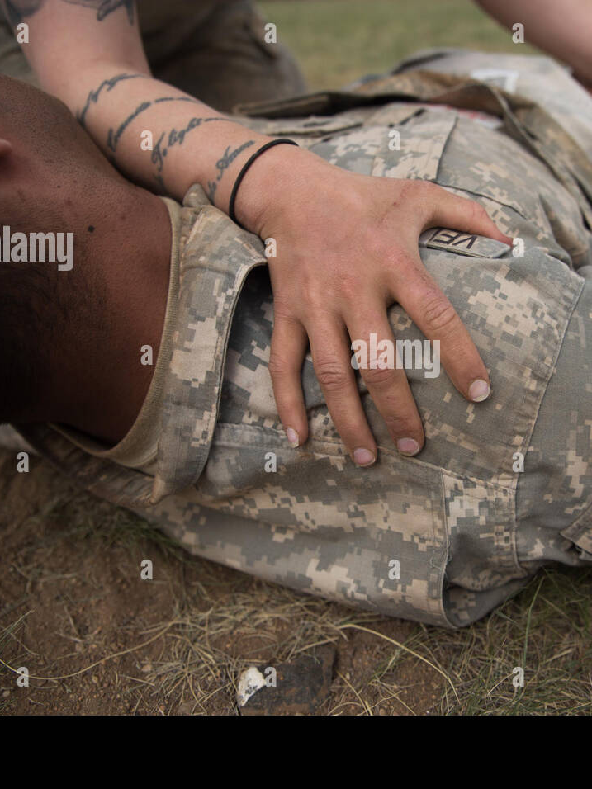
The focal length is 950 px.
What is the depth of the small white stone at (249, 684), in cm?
53.8
